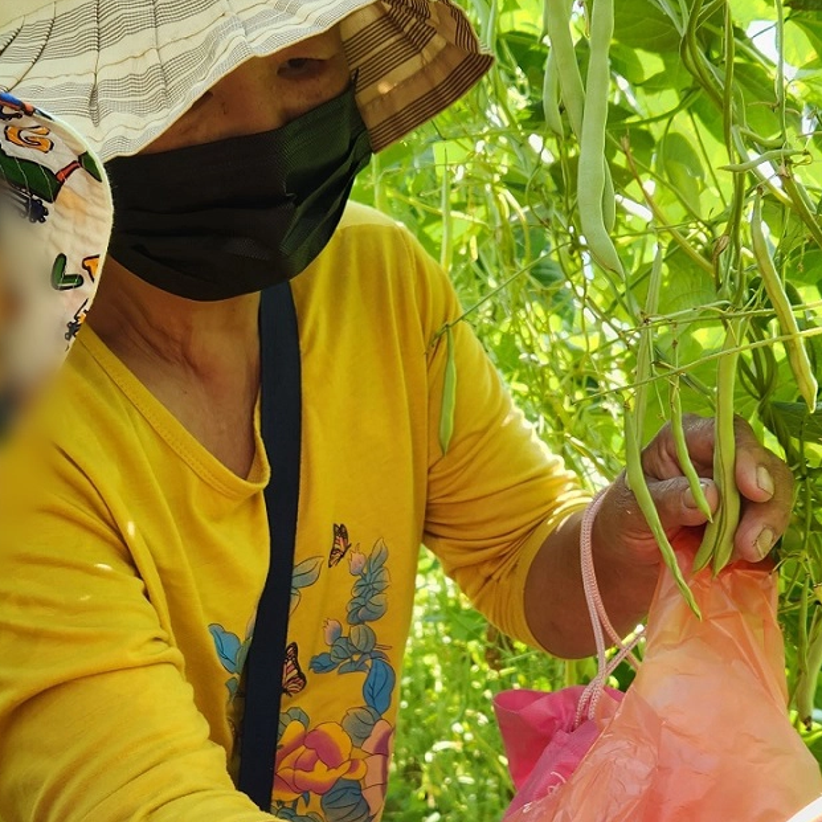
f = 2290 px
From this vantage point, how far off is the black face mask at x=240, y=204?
110.2 centimeters

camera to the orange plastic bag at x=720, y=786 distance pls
93.8 centimeters

